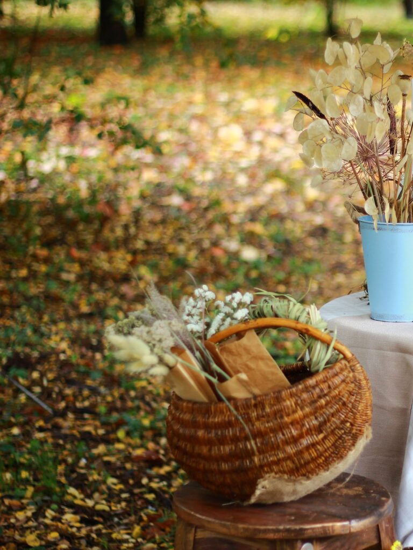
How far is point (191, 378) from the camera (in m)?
3.833
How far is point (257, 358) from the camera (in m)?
3.947
